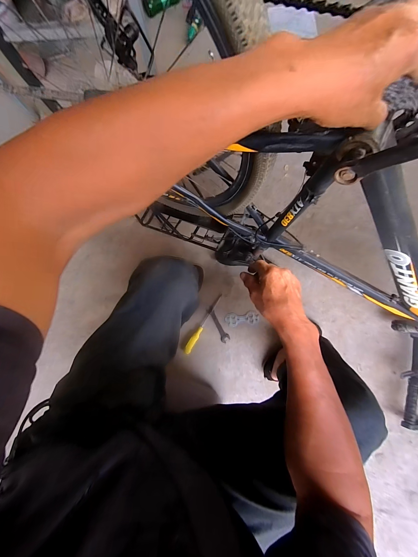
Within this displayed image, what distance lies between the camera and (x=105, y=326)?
0.39m

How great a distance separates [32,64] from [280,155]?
1157mm

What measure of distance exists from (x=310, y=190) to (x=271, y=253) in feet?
1.67

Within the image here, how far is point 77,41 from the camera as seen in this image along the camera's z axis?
1026mm

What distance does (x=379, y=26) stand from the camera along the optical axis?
0.543 ft

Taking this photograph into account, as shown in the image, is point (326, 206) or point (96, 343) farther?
point (326, 206)

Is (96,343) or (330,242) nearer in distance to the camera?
(96,343)

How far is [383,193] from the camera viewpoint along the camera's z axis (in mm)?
311

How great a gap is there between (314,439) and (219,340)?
0.56 m

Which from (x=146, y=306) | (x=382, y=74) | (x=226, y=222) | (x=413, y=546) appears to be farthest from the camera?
(x=413, y=546)

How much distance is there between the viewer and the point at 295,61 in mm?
155

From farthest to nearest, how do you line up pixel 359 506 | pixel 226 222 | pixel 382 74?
pixel 226 222
pixel 359 506
pixel 382 74

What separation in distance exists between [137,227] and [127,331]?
632 mm

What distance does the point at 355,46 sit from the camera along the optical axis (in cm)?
16.7

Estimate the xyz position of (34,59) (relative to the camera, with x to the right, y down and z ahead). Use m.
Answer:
(-0.757, -0.955, 0.985)

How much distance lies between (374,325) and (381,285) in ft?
0.48

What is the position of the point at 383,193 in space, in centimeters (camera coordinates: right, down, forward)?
(24.0, -11.7, 31.2)

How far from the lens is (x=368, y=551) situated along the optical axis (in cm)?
22.5

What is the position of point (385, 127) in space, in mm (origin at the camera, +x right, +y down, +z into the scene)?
(201, -172, 257)

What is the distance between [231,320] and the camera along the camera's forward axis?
852 mm

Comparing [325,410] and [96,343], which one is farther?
[96,343]

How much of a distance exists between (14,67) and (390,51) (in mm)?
674

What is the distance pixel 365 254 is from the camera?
34.21 inches
